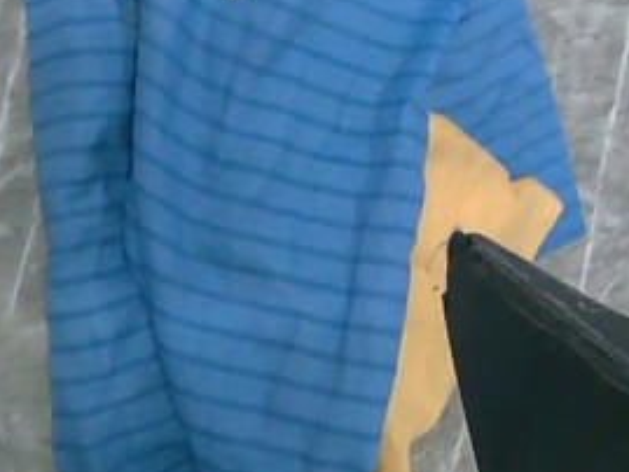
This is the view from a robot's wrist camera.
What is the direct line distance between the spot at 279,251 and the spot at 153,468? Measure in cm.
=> Roughly 9.0 cm in a straight line.
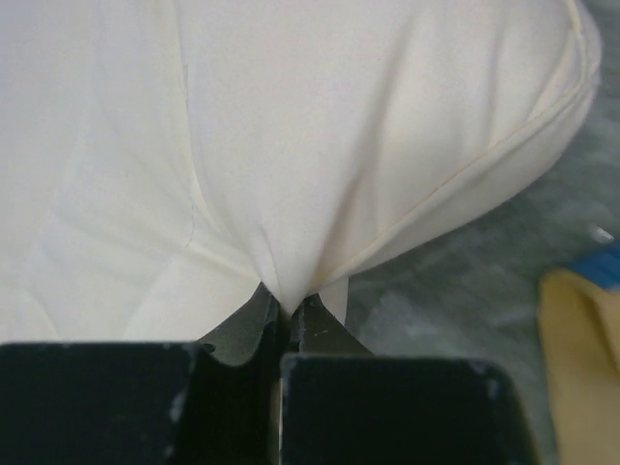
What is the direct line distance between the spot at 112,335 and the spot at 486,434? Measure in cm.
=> Roughly 28.9 cm in a straight line.
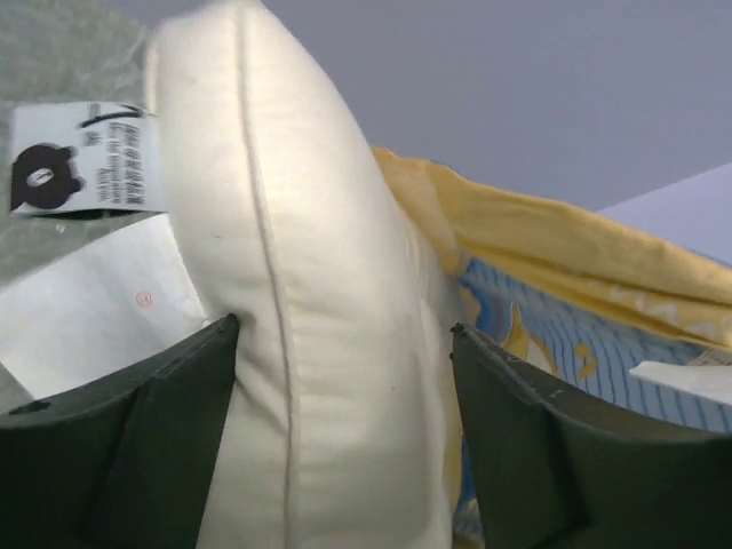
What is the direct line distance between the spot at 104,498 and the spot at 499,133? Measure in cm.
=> Roughly 69.9 cm in a straight line.
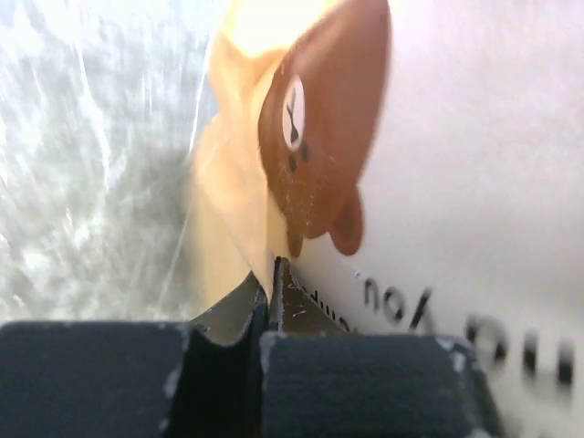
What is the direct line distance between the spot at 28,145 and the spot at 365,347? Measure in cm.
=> Roughly 41.0 cm in a straight line.
